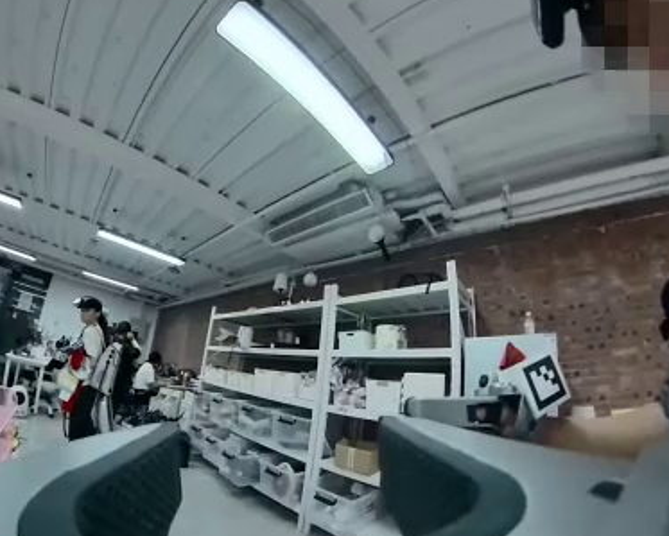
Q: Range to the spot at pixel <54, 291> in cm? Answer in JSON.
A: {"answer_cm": 365}
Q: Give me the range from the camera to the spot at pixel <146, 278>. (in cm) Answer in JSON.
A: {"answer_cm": 471}
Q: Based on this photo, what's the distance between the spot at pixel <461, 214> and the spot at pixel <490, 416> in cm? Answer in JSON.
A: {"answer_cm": 216}
